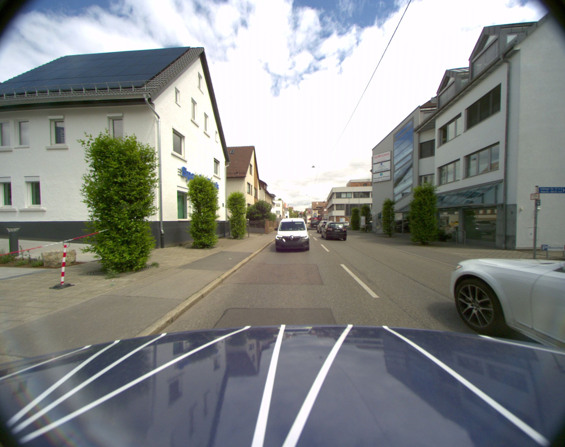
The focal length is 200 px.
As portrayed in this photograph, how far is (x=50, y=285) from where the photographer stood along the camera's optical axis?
184 inches

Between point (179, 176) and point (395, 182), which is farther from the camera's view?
point (395, 182)

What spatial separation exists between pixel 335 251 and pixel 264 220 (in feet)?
51.2

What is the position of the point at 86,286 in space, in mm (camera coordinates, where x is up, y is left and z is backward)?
(-1412, 4580, -4614)

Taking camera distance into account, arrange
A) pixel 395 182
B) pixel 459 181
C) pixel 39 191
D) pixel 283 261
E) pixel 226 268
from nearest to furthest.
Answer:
pixel 226 268 → pixel 283 261 → pixel 39 191 → pixel 459 181 → pixel 395 182

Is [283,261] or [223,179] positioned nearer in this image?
[283,261]

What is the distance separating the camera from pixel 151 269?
6.05 meters

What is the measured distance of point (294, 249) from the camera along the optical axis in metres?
11.7

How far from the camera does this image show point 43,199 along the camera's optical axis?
9.84 meters

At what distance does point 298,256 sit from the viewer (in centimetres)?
944

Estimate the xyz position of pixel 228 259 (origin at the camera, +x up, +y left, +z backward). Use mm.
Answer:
(-1394, 2311, -8311)

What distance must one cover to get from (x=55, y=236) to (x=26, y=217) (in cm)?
185

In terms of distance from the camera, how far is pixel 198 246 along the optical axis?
32.2 feet

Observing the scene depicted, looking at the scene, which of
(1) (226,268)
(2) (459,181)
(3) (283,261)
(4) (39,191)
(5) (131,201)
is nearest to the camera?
(5) (131,201)

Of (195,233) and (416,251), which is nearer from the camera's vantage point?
(195,233)

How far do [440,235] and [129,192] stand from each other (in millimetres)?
18168

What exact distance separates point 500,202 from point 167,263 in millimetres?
16895

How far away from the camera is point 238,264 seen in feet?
24.2

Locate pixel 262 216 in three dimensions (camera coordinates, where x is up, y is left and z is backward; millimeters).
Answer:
(1167, 2679, -24655)

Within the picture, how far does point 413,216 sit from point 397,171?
998 centimetres

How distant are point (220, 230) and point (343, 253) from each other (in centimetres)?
1048

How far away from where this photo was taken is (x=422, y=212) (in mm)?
12720

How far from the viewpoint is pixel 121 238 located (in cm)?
515
